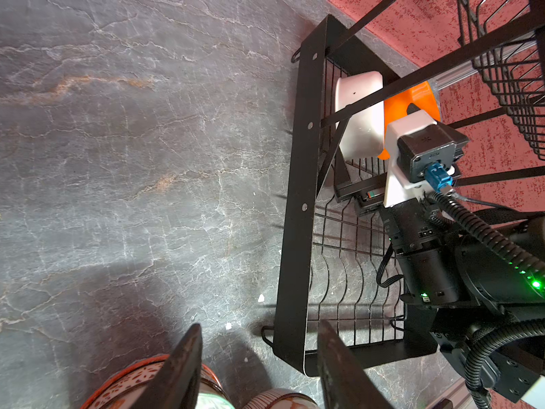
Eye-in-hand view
what depth is the spot at (108, 279) at
I need it in inches. Digits only.
Answer: 7.8
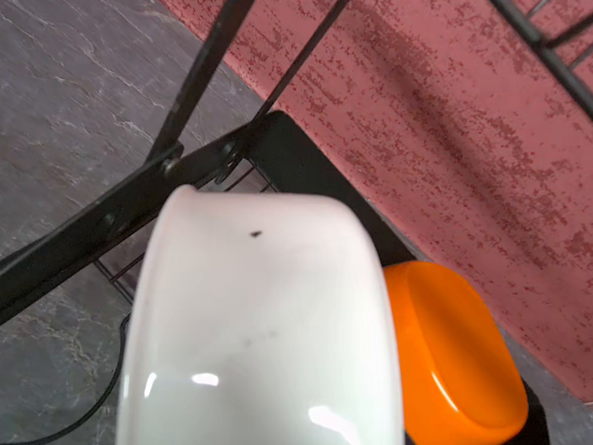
what depth is the spot at (452, 417) at
I need it in inches. Digits only.
Answer: 6.7
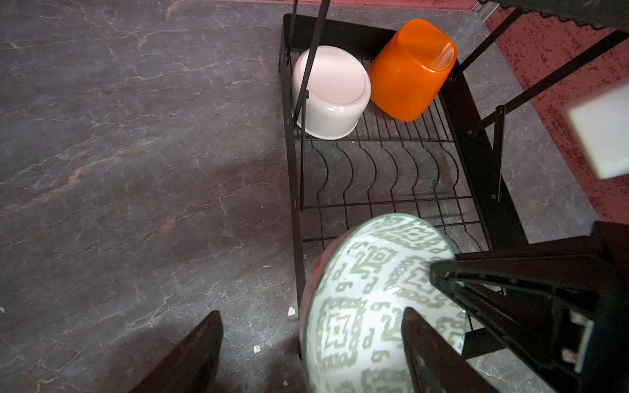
what depth is the spot at (235, 216) at
I need it in inches. Digits only.
Answer: 10.8
